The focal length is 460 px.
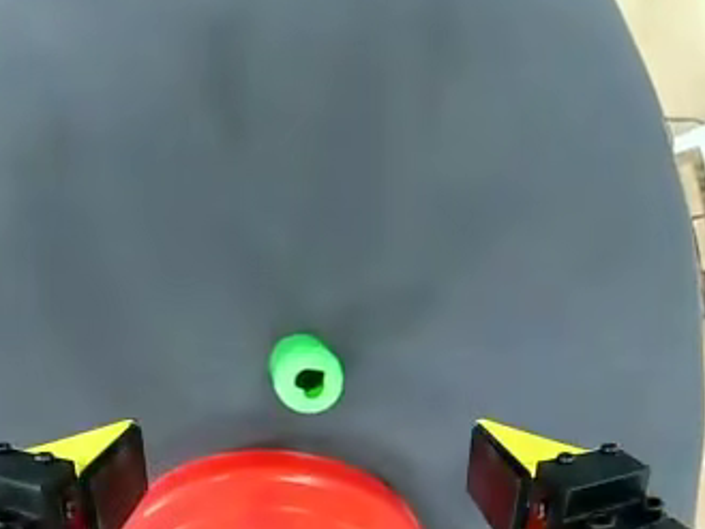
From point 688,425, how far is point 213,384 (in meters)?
0.313

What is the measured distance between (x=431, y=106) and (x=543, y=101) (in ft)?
0.243

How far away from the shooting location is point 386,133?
0.724ft

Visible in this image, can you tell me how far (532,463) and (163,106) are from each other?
0.704 ft

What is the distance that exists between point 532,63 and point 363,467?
0.247m

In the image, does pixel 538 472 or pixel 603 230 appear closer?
pixel 538 472

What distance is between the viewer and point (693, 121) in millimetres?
1177

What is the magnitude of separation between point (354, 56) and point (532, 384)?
0.197 m

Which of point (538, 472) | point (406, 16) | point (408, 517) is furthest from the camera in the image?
point (406, 16)

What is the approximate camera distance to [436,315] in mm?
216

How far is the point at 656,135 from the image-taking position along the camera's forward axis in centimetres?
25.6

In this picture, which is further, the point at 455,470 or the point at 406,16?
the point at 406,16

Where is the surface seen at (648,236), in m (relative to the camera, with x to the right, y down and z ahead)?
(0.189, -0.018, 0.245)

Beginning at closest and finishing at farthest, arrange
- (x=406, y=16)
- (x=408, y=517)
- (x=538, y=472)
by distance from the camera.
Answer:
(x=538, y=472)
(x=408, y=517)
(x=406, y=16)

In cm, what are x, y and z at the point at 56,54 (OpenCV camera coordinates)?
(-16.3, -11.9, 19.3)

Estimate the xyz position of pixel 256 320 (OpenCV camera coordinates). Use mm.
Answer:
(-44, 25, 201)

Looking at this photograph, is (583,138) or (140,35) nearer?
(140,35)

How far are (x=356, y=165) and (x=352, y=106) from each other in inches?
1.27

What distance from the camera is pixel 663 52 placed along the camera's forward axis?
1.190m

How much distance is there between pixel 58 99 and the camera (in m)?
0.192

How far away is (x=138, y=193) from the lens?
19.7 cm

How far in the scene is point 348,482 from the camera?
7.30 inches

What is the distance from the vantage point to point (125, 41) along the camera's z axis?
0.201 meters
